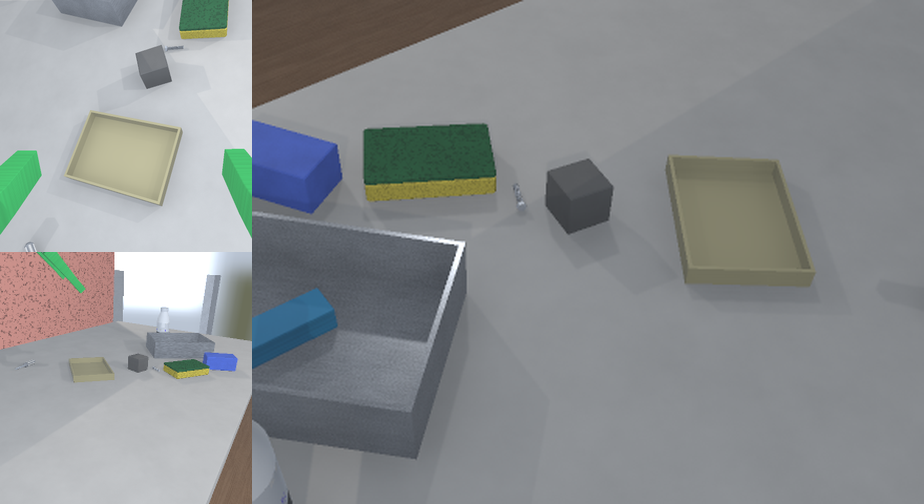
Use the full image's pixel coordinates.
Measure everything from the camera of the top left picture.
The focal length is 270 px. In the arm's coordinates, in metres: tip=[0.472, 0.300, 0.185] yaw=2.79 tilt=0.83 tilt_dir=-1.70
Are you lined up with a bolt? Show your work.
Bolt: pixel (173, 48)
Spot straight below the gripper: (189, 213)
Gap right in the picture ~ -0.008 m
Gap up in the picture ~ 0.253 m
Picture right, in the arm's axes = (cos(yaw), sin(yaw)) = (cos(2.79), sin(2.79)) = (-0.939, 0.344)
Picture up, in the arm's axes = (-sin(yaw), cos(yaw)) = (-0.344, -0.939)
Move = gap right * picture right + gap up * picture up = -0.008 * (-0.939, 0.344) + 0.253 * (-0.344, -0.939) = (-0.080, -0.240) m
Goal = tip + move = (0.472, 0.300) + (-0.080, -0.240) = (0.392, 0.060) m
Length of the move = sqrt((-0.080)**2 + (-0.240)**2) = 0.253 m
Lined up (within 0.02 m)? 0.253 >= 0.02, so no
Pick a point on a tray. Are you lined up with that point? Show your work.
Tray: pixel (125, 155)
Spot straight below the gripper: (189, 213)
Gap right in the picture ~ -0.085 m
Gap up in the picture ~ 0.080 m
Picture right, in the arm's axes = (cos(yaw), sin(yaw)) = (cos(2.79), sin(2.79)) = (-0.939, 0.344)
Picture up, in the arm's axes = (-sin(yaw), cos(yaw)) = (-0.344, -0.939)
Move = gap right * picture right + gap up * picture up = -0.085 * (-0.939, 0.344) + 0.080 * (-0.344, -0.939) = (0.052, -0.104) m
Goal = tip + move = (0.472, 0.300) + (0.052, -0.104) = (0.524, 0.196) m
Length of the move = sqrt(0.052**2 + (-0.104)**2) = 0.116 m
Lined up (within 0.02 m)? 0.116 >= 0.02, so no
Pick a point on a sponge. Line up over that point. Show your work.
Sponge: pixel (204, 15)
Spot straight below the gripper: (189, 213)
Gap right in the picture ~ 0.044 m
Gap up in the picture ~ 0.288 m
Picture right, in the arm's axes = (cos(yaw), sin(yaw)) = (cos(2.79), sin(2.79)) = (-0.939, 0.344)
Picture up, in the arm's axes = (-sin(yaw), cos(yaw)) = (-0.344, -0.939)
Move = gap right * picture right + gap up * picture up = 0.044 * (-0.939, 0.344) + 0.288 * (-0.344, -0.939) = (-0.140, -0.255) m
Goal = tip + move = (0.472, 0.300) + (-0.140, -0.255) = (0.332, 0.045) m
Length of the move = sqrt((-0.140)**2 + (-0.255)**2) = 0.291 m
Lined up before the move (within 0.02 m)? 0.291 >= 0.02, so no
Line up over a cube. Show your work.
Cube: pixel (153, 66)
Spot straight below the gripper: (189, 213)
Gap right in the picture ~ -0.034 m
Gap up in the picture ~ 0.196 m
Picture right, in the arm's axes = (cos(yaw), sin(yaw)) = (cos(2.79), sin(2.79)) = (-0.939, 0.344)
Picture up, in the arm's axes = (-sin(yaw), cos(yaw)) = (-0.344, -0.939)
Move = gap right * picture right + gap up * picture up = -0.034 * (-0.939, 0.344) + 0.196 * (-0.344, -0.939) = (-0.035, -0.196) m
Goal = tip + move = (0.472, 0.300) + (-0.035, -0.196) = (0.437, 0.104) m
Length of the move = sqrt((-0.035)**2 + (-0.196)**2) = 0.199 m
Lined up before the move (within 0.02 m)? 0.199 >= 0.02, so no
